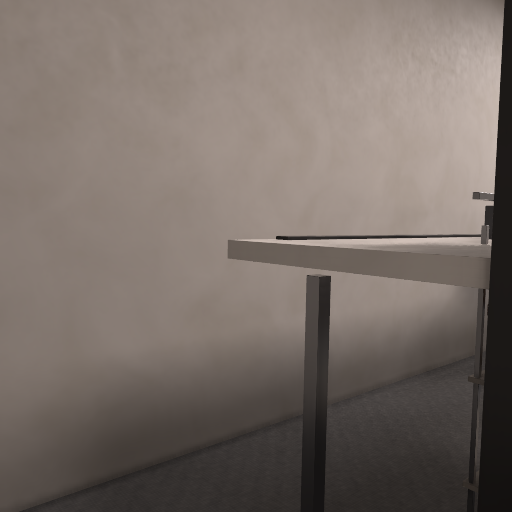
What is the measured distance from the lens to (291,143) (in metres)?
2.231

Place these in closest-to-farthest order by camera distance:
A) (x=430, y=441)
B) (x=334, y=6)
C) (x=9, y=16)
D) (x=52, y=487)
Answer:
(x=9, y=16)
(x=52, y=487)
(x=430, y=441)
(x=334, y=6)

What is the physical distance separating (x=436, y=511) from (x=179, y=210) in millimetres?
1385

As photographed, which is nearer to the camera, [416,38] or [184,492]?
[184,492]

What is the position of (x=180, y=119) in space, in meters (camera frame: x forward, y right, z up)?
(1.851, -0.288, 0.521)

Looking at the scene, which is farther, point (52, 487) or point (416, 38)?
point (416, 38)

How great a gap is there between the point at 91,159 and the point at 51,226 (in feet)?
0.864

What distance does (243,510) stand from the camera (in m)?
1.596

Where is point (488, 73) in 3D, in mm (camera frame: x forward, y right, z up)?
(3398, 1628, 1278)

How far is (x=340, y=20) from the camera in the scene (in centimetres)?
238.7

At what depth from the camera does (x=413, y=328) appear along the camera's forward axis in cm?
299.9

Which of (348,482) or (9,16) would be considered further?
(348,482)

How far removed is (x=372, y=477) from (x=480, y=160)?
8.092ft

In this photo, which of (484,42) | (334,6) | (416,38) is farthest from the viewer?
(484,42)

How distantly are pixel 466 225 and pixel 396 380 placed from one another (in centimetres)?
121.1

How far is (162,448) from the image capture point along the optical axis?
6.228 ft

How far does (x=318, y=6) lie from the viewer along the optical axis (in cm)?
228.4

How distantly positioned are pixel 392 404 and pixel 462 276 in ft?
6.386

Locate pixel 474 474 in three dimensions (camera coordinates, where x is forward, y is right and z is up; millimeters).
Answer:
(1343, 605, -605)

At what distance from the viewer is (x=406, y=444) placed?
2094 mm

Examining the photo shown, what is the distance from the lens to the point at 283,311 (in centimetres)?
227.1

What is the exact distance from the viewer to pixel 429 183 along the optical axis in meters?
3.005

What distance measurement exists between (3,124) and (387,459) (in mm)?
1843
